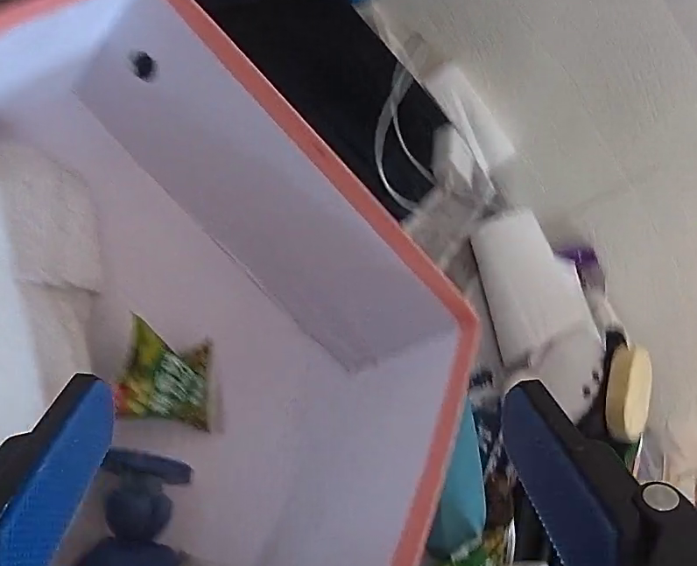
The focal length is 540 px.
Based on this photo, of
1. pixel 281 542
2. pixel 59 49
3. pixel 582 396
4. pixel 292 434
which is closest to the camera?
pixel 59 49

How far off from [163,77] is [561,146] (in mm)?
593

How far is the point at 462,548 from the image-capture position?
1.336 feet

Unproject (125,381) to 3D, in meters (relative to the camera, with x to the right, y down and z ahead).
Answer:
(-0.121, 0.056, 0.276)

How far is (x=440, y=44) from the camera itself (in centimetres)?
70.1

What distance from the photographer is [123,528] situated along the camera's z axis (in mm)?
239

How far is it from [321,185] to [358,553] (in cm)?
21.2

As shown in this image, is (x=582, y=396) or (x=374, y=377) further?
(x=582, y=396)

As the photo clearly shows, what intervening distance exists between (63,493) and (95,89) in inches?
12.72

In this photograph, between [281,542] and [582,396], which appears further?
[582,396]

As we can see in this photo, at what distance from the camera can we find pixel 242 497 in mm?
324

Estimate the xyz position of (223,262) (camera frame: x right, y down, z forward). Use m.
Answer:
(-0.088, -0.014, 0.375)

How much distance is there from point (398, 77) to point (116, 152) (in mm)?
421

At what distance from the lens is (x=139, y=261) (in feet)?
1.08

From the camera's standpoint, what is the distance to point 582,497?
0.08 meters

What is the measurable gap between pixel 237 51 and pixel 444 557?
409 millimetres

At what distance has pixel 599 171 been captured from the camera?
0.71 m

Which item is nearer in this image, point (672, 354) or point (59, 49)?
point (59, 49)

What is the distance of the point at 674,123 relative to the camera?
2.042ft

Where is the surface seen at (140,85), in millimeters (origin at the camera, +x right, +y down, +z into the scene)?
(-133, -126, 312)

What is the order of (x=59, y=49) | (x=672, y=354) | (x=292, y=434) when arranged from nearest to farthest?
(x=59, y=49)
(x=292, y=434)
(x=672, y=354)

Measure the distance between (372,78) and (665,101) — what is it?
405 millimetres

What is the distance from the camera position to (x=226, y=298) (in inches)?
14.47
